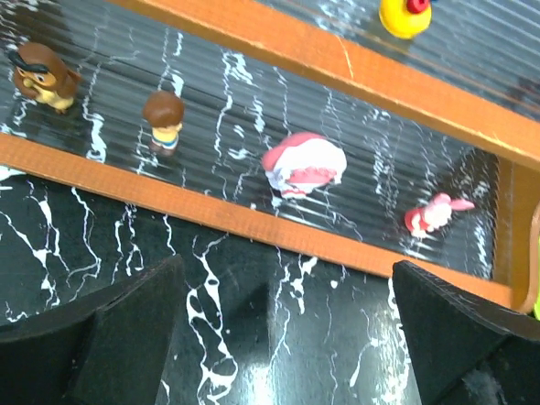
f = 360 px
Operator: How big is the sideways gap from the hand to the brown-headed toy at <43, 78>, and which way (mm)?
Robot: About 149 mm left, I think.
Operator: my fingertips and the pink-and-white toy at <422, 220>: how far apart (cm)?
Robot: About 17.2 cm from the pink-and-white toy at <422, 220>.
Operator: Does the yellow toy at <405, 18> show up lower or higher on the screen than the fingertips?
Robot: The yellow toy at <405, 18> is higher in the shot.
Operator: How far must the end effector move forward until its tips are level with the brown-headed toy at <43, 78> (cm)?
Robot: Roughly 12.0 cm.
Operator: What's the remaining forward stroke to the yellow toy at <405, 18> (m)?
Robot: It's 0.090 m.
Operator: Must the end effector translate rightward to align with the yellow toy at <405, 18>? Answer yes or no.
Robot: Yes.
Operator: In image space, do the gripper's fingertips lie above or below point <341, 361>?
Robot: The gripper's fingertips appear above point <341, 361> in the frame.
